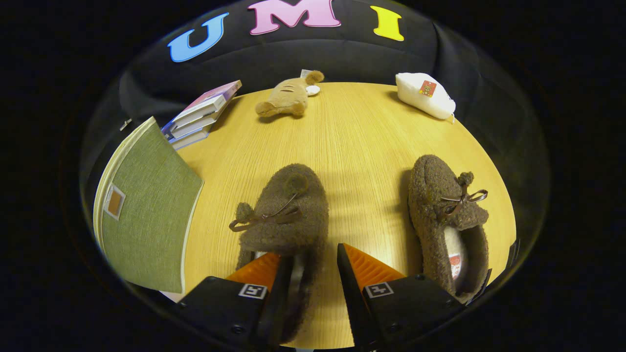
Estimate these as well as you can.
Query: Could you estimate how far the white pouch at (x=426, y=96) is from the camera, in meters? A rough figure will do.
Result: approx. 0.27 m
Query: how far away is the tan plush toy at (x=285, y=97) from the camera in this shot
In meters, please. A rough figure will do.
Result: approx. 0.31 m
Query: Measure the straight-line distance from the round wooden table at (x=361, y=137) to the white pouch at (x=426, y=96). In meters, please. A rough figure will do.
Result: approx. 0.24 m
Query: How far is the round wooden table at (x=361, y=137) from where the picture was taken, in meters? A rough figure will do.
Result: approx. 0.28 m
Query: Is the distance from the camera to pixel (x=326, y=293) greater than the distance to pixel (x=417, y=244)? (Y/N)
Result: N
Query: What is the distance between the camera and pixel (x=413, y=201), in meters? A rough figure will do.
Result: approx. 0.16 m
Query: what is distance of pixel (x=262, y=77) to the camera
In meters, please. A rough figure will do.
Result: approx. 0.50 m
